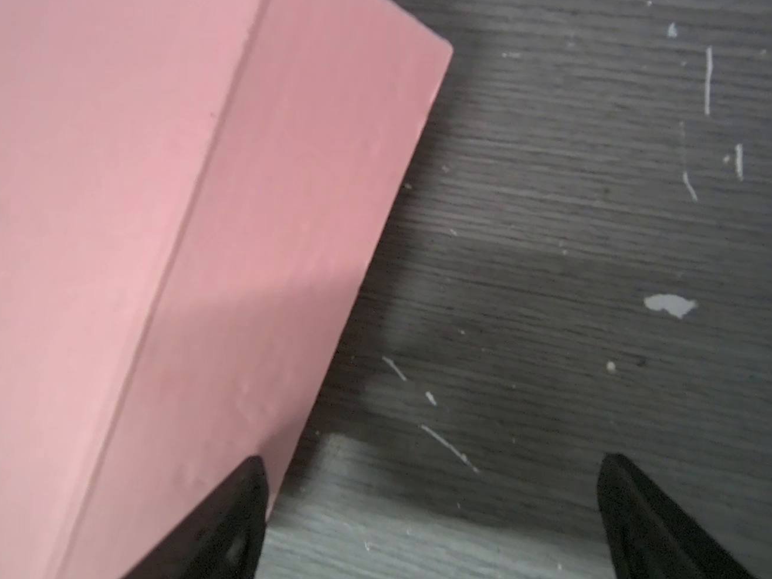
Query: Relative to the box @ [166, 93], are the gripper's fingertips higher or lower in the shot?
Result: lower
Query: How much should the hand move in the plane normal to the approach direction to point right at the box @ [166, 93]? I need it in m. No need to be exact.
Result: 0.05 to the left, 0.08 up
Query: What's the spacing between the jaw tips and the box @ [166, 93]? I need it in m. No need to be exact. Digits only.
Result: 0.10
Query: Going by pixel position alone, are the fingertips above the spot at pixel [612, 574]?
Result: yes
